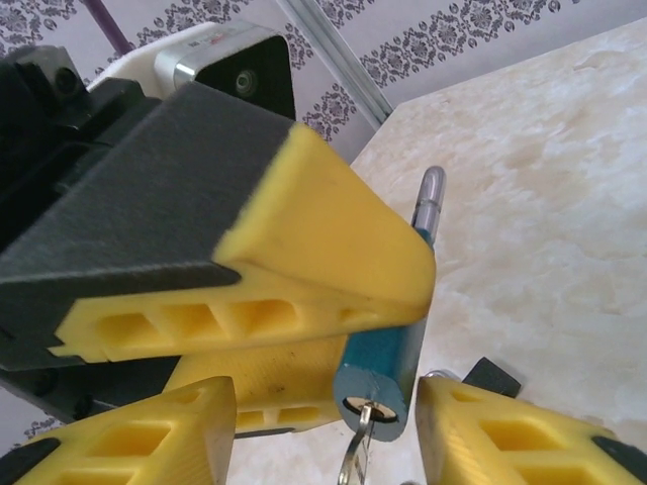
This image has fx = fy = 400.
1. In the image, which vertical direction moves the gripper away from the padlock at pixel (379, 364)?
Down.
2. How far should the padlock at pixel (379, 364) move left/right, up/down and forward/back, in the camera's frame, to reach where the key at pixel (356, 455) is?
0.1 inches to the left; 0.8 inches down; 0.3 inches forward.
